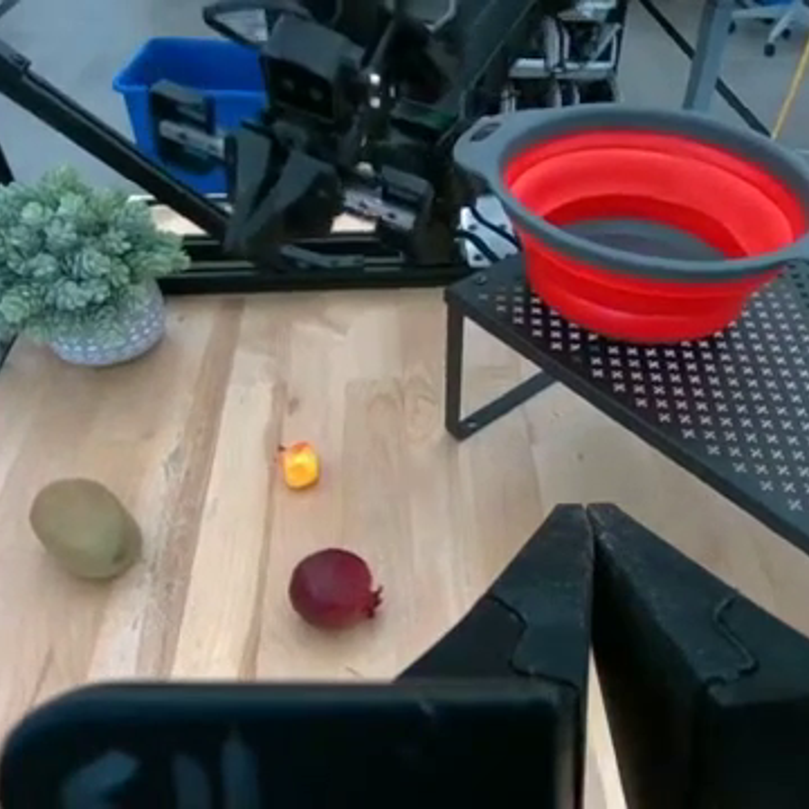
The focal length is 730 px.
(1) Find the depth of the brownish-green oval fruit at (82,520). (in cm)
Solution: Roughly 43.6 centimeters.
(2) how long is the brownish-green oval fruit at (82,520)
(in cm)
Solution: About 7.0 centimeters.
